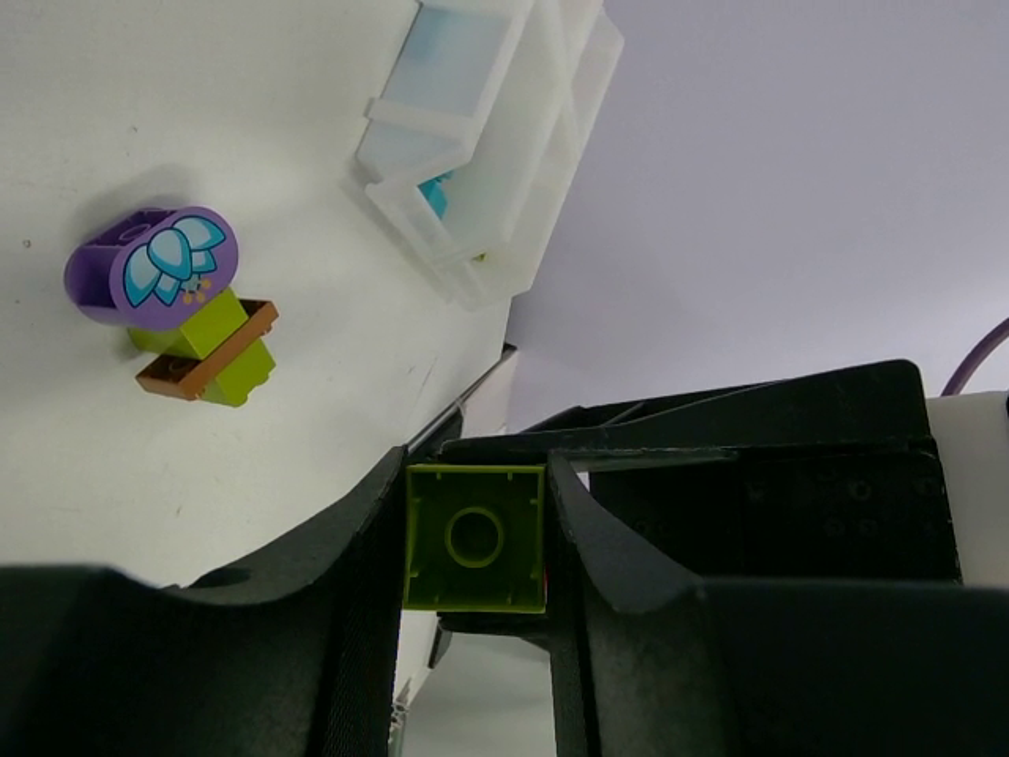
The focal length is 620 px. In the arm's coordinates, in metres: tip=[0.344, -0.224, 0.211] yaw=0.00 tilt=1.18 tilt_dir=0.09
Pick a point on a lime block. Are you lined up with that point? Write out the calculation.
Lime block: pixel (237, 371)
Spot straight below the gripper: left of the image
Offset right in the image: about 0.058 m
Offset up in the image: about -0.084 m
Image right, in the arm's axes = (cos(yaw), sin(yaw)) = (cos(0.00), sin(0.00)) = (1.000, 0.000)
Image up, in the arm's axes = (-sin(yaw), cos(yaw)) = (0.000, 1.000)
Move = offset right * image right + offset up * image up = 0.058 * (1.000, 0.000) + (-0.084) * (0.000, 1.000) = (0.058, -0.084) m
Target = tip + move = (0.344, -0.224) + (0.058, -0.084) = (0.402, -0.308) m
Distance to move = sqrt(0.058^2 + (-0.084)^2) = 0.102 m
Lined up (within 0.02 m)? 0.102 >= 0.02, so no
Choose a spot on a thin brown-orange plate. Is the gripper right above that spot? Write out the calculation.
Thin brown-orange plate: pixel (253, 324)
Spot straight below the gripper: left of the image
Offset right in the image: about 0.078 m
Offset up in the image: about -0.071 m
Image right, in the arm's axes = (cos(yaw), sin(yaw)) = (cos(0.00), sin(0.00)) = (1.000, 0.000)
Image up, in the arm's axes = (-sin(yaw), cos(yaw)) = (0.000, 1.000)
Move = offset right * image right + offset up * image up = 0.078 * (1.000, 0.000) + (-0.071) * (0.000, 1.000) = (0.078, -0.071) m
Target = tip + move = (0.344, -0.224) + (0.078, -0.071) = (0.422, -0.295) m
Distance to move = sqrt(0.078^2 + (-0.071)^2) = 0.105 m
Lined up (within 0.02 m)? 0.105 >= 0.02, so no
